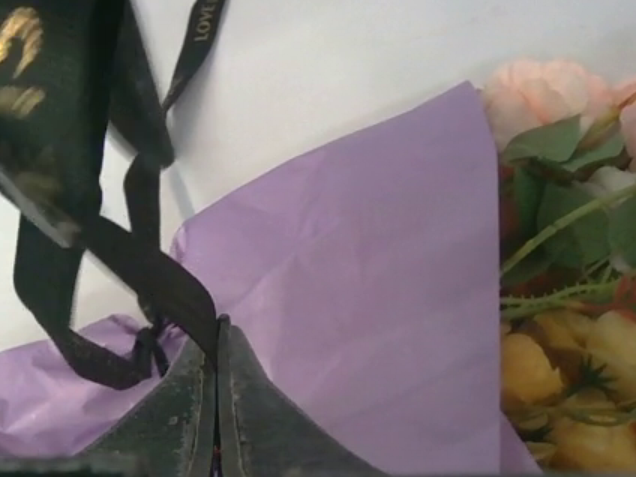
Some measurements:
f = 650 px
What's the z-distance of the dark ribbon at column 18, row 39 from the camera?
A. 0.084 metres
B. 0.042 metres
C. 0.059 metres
A
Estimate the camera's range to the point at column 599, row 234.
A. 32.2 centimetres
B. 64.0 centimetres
A
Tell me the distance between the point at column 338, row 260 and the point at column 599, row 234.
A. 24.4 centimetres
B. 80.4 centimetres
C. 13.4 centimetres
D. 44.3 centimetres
C
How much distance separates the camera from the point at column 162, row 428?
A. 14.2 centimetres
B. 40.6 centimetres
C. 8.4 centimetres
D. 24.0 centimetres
C
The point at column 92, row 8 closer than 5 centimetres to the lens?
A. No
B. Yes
A
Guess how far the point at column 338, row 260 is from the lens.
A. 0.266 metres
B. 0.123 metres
A
